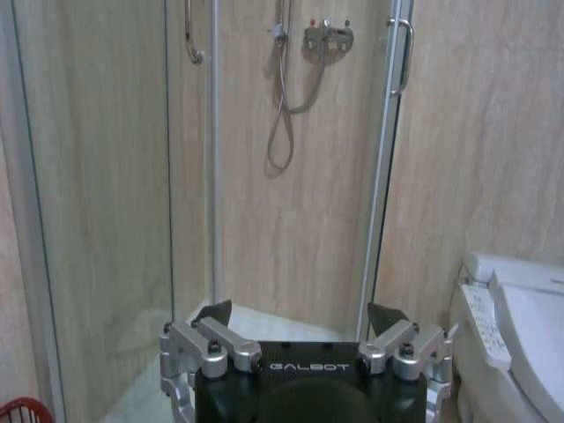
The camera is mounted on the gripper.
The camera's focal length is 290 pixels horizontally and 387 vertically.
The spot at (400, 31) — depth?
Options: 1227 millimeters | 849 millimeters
849 millimeters

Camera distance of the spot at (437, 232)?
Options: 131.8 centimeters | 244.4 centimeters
131.8 centimeters

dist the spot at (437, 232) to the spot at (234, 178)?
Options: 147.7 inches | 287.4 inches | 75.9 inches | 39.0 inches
39.0 inches

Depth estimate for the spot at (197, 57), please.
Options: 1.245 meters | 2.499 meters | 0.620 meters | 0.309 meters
0.620 meters

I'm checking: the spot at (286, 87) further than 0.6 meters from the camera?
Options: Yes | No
Yes

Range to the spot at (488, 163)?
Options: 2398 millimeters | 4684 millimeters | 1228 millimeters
1228 millimeters

